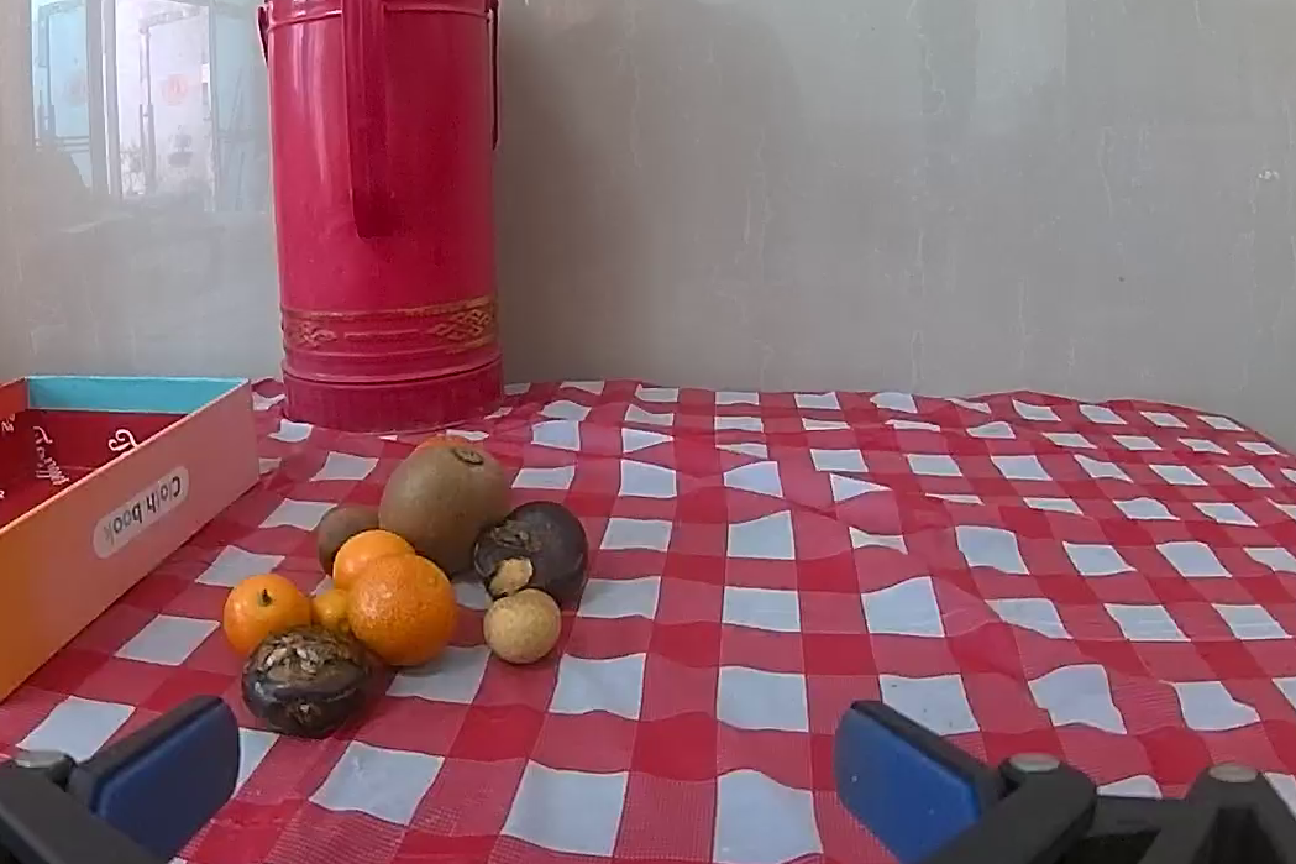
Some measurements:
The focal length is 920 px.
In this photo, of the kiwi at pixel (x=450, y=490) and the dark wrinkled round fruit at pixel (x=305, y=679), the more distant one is the kiwi.
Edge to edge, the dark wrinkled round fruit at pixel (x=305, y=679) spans 4.0 cm.
